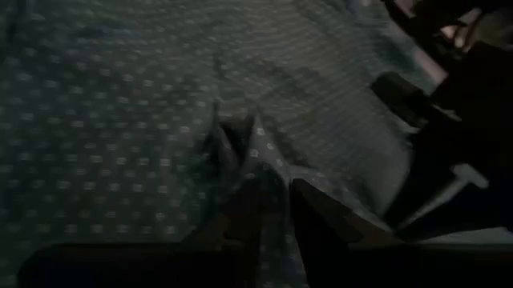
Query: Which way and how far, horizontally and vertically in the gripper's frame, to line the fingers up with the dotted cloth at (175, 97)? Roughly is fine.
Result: 6 cm left and 3 cm up
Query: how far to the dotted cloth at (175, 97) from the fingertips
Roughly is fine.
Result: Roughly 10 cm
